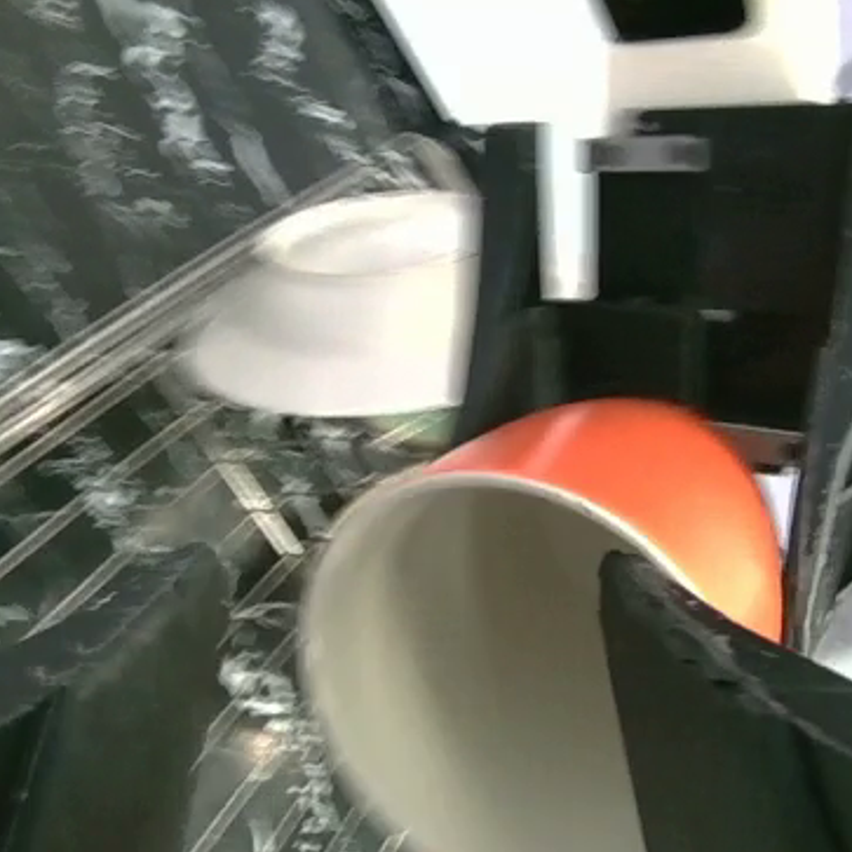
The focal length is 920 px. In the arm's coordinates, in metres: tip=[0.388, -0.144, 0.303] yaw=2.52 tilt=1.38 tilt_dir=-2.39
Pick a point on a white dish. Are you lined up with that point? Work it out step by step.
White dish: pixel (346, 318)
Spot straight below the gripper: (325, 594)
Gap right in the picture ≈ 0.107 m
Gap up in the picture ≈ 0.165 m
Picture right, in the arm's axes = (cos(yaw), sin(yaw)) = (cos(2.52), sin(2.52)) = (-0.813, 0.582)
Picture up, in the arm's axes = (-sin(yaw), cos(yaw)) = (-0.582, -0.813)
Move = gap right * picture right + gap up * picture up = 0.107 * (-0.813, 0.582) + 0.165 * (-0.582, -0.813) = (-0.183, -0.072) m
Target = tip + move = (0.388, -0.144) + (-0.183, -0.072) = (0.205, -0.216) m
Distance to move = sqrt((-0.183)^2 + (-0.072)^2) = 0.197 m
Lined up (within 0.02 m)? 0.197 >= 0.02, so no
